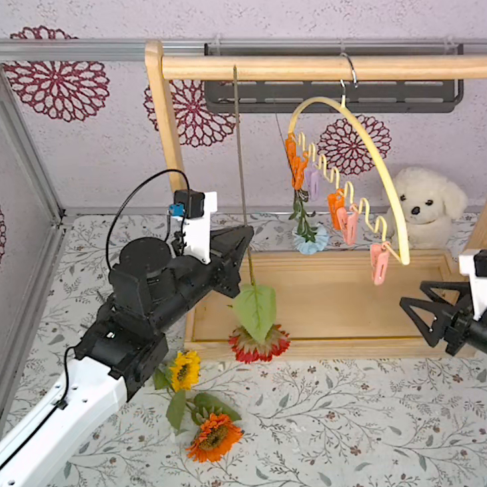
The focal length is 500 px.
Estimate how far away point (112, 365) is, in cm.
52.7
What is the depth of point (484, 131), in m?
1.117
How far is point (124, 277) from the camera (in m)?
0.526
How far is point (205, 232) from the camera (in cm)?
61.8
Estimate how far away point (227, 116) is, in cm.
108.6
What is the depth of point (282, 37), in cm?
94.7
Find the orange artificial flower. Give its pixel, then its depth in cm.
(218, 433), 84.2 cm
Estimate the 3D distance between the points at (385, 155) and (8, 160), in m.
0.853
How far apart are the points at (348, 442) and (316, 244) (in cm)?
37.7
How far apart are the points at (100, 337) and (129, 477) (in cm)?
40.3
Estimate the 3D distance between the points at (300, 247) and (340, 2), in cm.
46.1
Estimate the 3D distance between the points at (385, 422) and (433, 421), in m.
0.086
